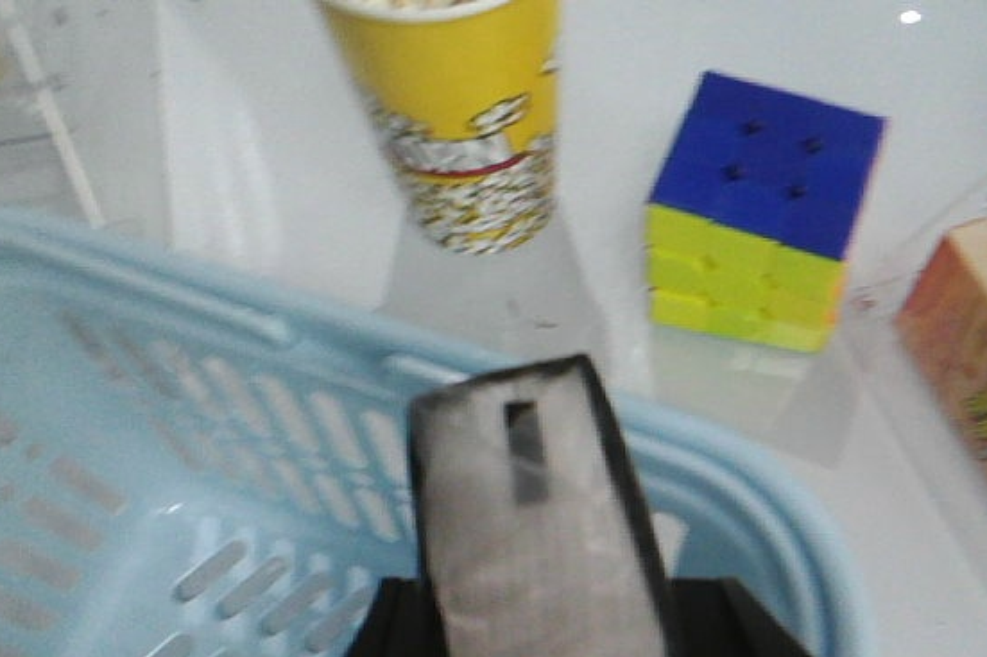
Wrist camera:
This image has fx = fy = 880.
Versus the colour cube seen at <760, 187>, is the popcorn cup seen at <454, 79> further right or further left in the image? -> left
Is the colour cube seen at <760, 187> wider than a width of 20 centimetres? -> no
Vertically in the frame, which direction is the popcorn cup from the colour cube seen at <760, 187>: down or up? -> up
